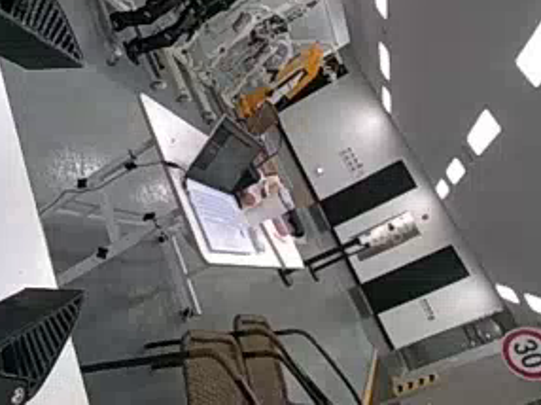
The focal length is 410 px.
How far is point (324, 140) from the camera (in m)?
8.118
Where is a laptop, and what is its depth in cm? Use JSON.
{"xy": [229, 154], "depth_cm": 139.0}
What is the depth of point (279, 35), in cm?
432.7
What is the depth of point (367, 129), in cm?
792.1
